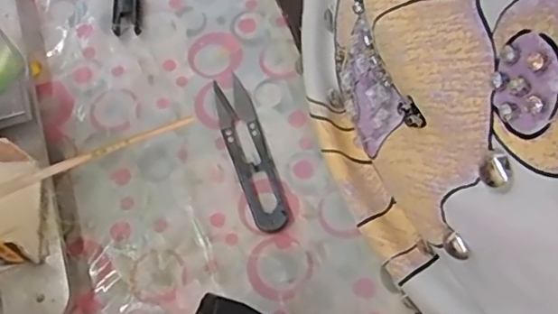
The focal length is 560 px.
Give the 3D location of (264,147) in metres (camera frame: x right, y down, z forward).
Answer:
(-0.009, -0.006, 0.332)

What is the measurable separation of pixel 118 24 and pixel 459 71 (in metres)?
0.239

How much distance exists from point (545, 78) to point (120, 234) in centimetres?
23.7

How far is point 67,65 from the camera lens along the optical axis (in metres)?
0.356

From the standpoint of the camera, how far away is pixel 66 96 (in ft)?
1.144

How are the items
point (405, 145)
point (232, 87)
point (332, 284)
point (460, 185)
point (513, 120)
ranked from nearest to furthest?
1. point (513, 120)
2. point (460, 185)
3. point (405, 145)
4. point (332, 284)
5. point (232, 87)

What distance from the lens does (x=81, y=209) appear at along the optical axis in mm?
323

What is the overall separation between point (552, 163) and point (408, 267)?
0.423 feet

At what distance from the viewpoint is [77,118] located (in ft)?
1.128

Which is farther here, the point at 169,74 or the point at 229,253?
the point at 169,74

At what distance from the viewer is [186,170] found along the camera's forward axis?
1.085ft

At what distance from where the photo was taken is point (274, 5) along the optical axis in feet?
1.218

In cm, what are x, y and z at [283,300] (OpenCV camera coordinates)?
(0.2, 7.7, 30.0)

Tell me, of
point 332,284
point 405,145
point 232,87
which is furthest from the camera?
point 232,87

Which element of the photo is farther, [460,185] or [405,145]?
[405,145]

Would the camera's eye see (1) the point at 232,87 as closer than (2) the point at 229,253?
No

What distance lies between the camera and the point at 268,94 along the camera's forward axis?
347 mm

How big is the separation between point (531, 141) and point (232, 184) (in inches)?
7.37

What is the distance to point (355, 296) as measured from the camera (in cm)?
29.9

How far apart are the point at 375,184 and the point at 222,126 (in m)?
0.098

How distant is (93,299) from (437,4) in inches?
9.04

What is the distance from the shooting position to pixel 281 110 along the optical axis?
1.123 ft

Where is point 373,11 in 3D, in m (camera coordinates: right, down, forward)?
(0.041, -0.063, 0.239)
